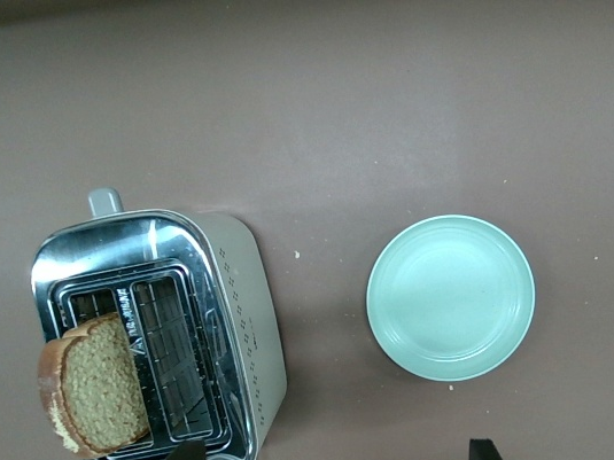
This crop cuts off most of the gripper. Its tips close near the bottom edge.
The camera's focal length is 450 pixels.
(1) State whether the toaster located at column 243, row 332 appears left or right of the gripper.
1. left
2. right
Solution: 1
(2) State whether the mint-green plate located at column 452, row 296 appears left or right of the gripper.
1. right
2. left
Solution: 1
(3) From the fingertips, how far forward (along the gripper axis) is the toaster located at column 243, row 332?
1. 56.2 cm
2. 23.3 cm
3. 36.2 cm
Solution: 2
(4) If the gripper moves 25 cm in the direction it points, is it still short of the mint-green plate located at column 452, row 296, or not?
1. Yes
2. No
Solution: 1
